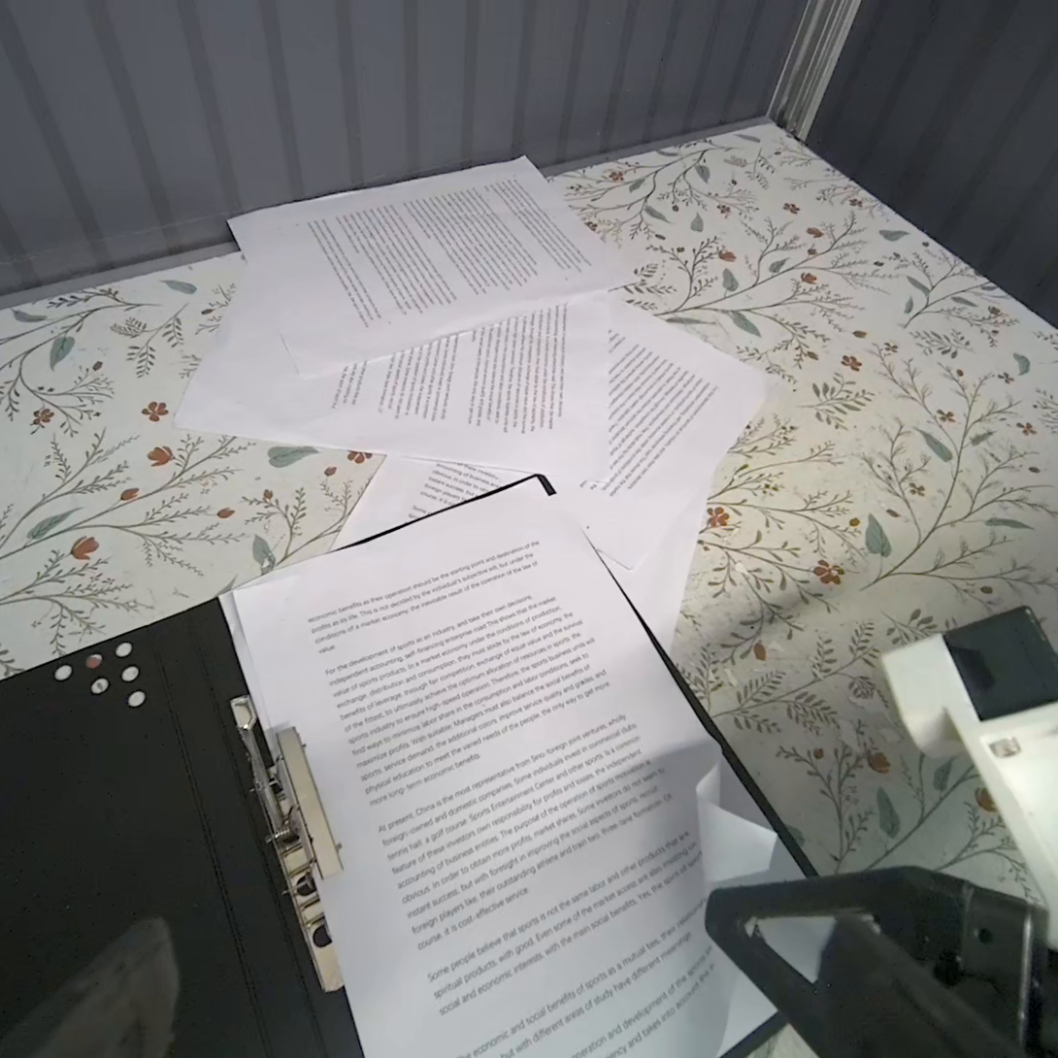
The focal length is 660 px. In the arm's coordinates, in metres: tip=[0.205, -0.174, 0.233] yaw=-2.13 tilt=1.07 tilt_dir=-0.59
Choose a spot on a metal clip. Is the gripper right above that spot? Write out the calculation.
Metal clip: pixel (293, 826)
Going straight down, the gripper lands at: (458, 1030)
Offset right in the picture: about -0.080 m
Offset up in the picture: about 0.076 m
Picture right, in the arm's axes = (cos(yaw), sin(yaw)) = (cos(-2.13), sin(-2.13)) = (-0.531, -0.848)
Picture up, in the arm's axes = (-sin(yaw), cos(yaw)) = (0.848, -0.531)
Move = offset right * picture right + offset up * picture up = -0.080 * (-0.531, -0.848) + 0.076 * (0.848, -0.531) = (0.107, 0.027) m
Target = tip + move = (0.205, -0.174) + (0.107, 0.027) = (0.312, -0.147) m
Distance to move = sqrt(0.107^2 + 0.027^2) = 0.110 m
Lined up (within 0.02 m)? 0.110 >= 0.02, so no
